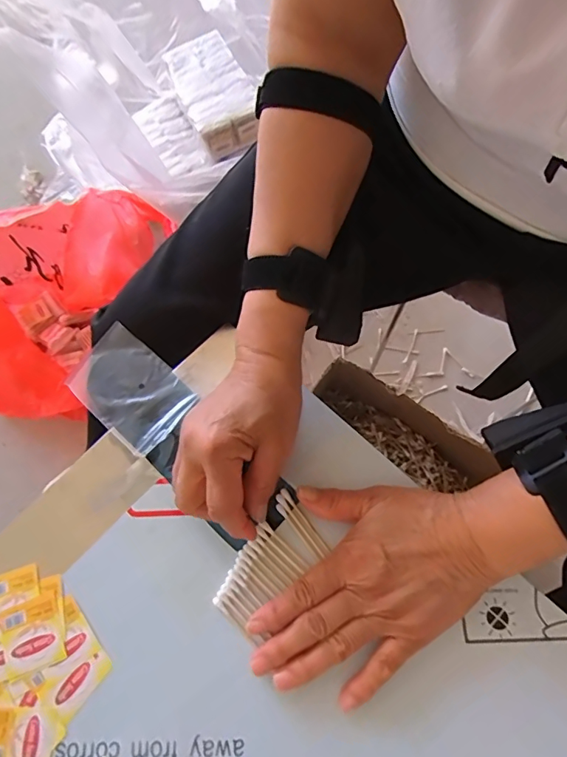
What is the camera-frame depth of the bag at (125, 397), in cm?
37.2
